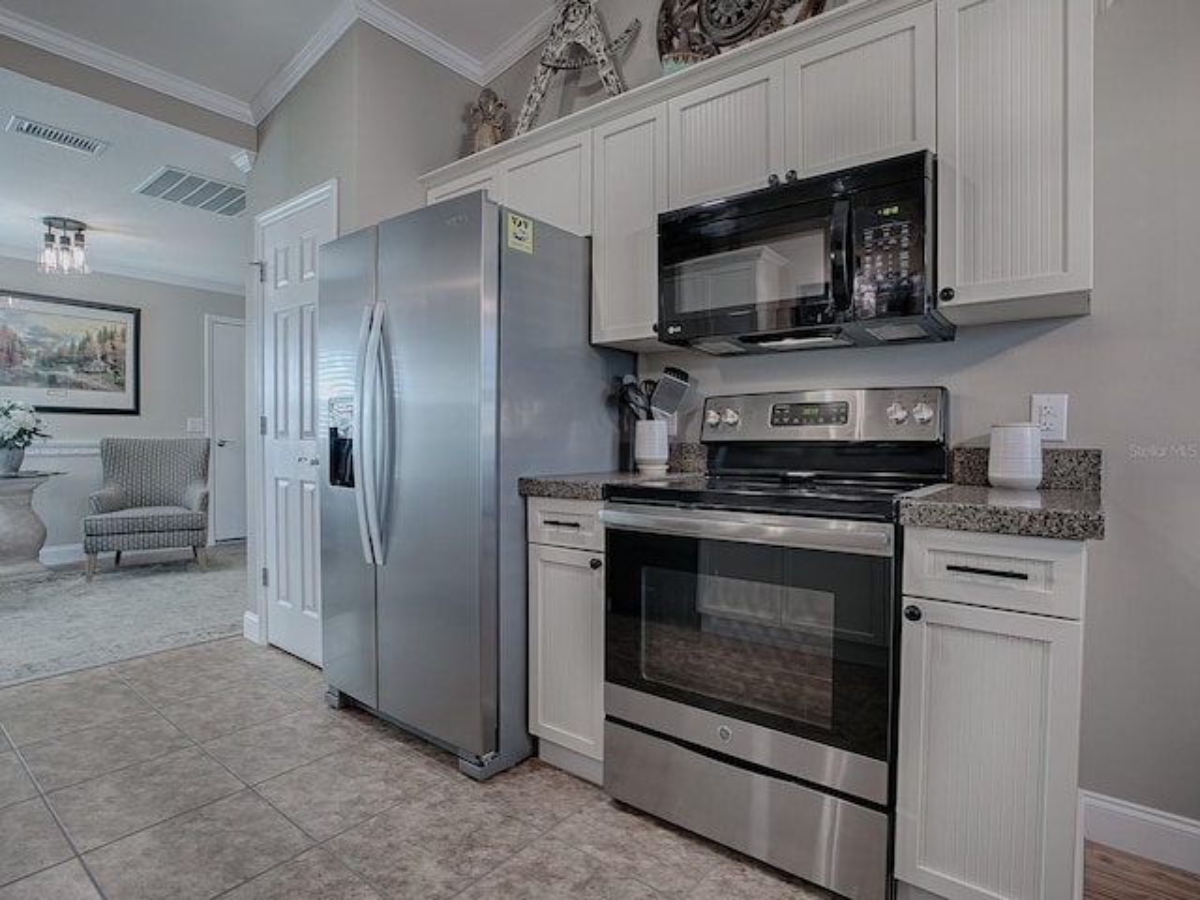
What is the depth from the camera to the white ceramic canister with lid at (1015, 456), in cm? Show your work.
Edge pixels: (1015, 422), (1015, 489)
Real size across the view ≈ 17.3 cm
Size in pixels = 489 − 422 = 67 px
Focal length ≈ 660 px
Distance from the camera = focal length × real size / size in pixels = 660 × 17.3 / 67 = 170.4 cm
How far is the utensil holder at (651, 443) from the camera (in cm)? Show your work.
Edge pixels: (651, 419), (651, 475)
Real size across the view ≈ 20.5 cm
Size in pixels = 475 − 419 = 56 px
Distance from the camera = focal length × real size / size in pixels = 660 × 20.5 / 56 = 241.6 cm
